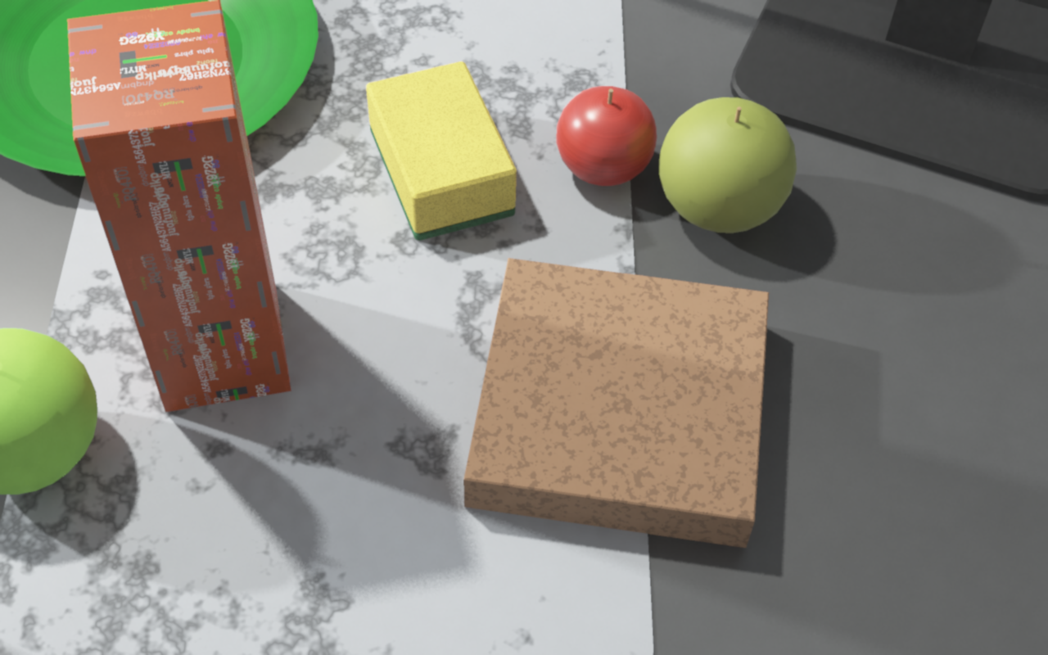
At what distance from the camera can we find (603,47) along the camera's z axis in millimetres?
937

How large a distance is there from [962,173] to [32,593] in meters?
0.581

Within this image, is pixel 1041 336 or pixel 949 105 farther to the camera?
pixel 949 105

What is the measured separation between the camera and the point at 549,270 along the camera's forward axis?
2.594ft

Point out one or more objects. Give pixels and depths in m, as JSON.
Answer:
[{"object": "box", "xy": [178, 199], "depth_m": 0.636}]

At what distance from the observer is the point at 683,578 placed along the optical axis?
28.26 inches

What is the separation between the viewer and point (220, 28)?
2.081 ft

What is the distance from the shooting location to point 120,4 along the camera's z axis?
94.5 centimetres

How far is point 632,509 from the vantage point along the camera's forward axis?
71.2cm

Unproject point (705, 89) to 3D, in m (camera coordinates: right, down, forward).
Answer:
(0.116, -0.153, 0.918)

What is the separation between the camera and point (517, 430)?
2.395 feet

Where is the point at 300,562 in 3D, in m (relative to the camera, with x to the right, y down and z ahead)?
(-0.112, 0.117, 0.717)

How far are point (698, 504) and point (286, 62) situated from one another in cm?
39.7

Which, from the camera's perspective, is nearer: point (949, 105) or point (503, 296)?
point (503, 296)

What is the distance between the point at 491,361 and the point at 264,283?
5.10 inches

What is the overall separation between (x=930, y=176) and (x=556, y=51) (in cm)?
25.1

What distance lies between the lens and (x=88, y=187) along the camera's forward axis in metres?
0.857

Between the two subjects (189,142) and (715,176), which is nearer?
(189,142)
